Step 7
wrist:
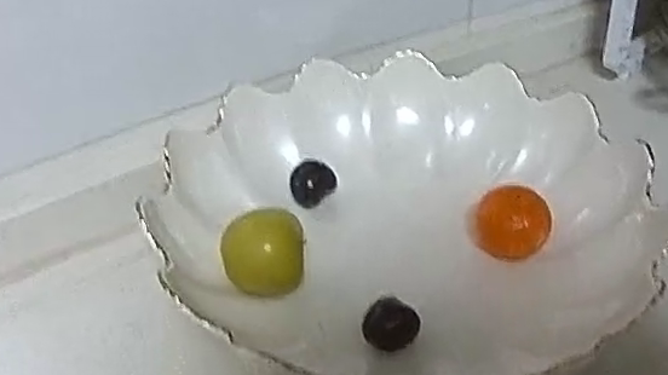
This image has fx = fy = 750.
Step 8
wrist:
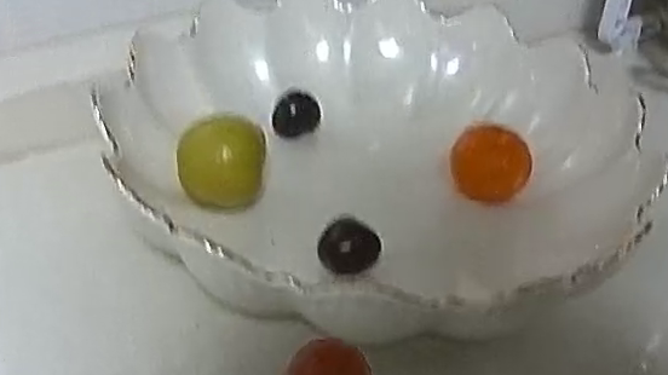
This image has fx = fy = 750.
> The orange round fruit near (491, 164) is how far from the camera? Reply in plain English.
The depth is 38.8 centimetres.
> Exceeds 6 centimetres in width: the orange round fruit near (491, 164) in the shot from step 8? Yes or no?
No.
